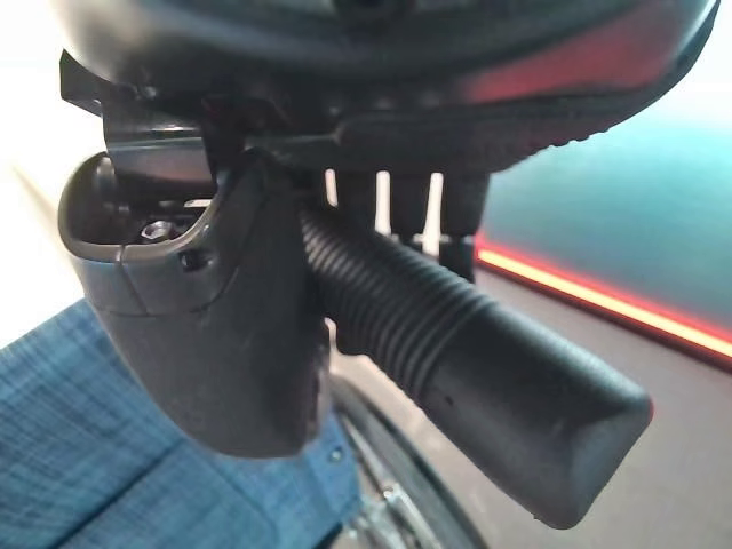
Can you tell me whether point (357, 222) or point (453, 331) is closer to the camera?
The closer one is point (453, 331).
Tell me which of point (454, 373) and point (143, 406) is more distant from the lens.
Point (143, 406) lies farther out.
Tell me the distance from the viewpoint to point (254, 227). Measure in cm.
Close to 6.4 centimetres.
